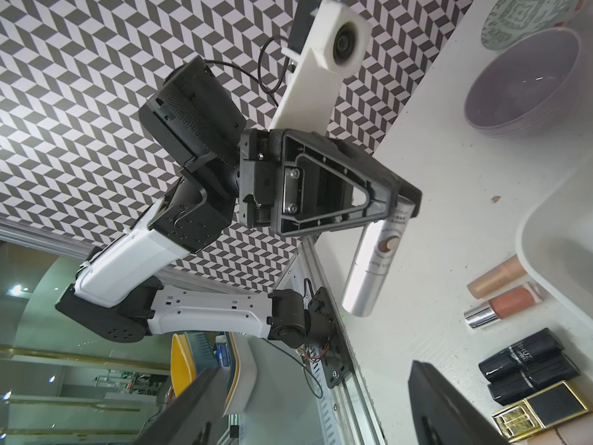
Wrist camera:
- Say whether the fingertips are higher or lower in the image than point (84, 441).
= higher
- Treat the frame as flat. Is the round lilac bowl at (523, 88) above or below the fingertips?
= above
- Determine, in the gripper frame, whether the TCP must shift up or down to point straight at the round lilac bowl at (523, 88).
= up
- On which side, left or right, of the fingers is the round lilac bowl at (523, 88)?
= right
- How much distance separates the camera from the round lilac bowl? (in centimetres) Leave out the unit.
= 32.5
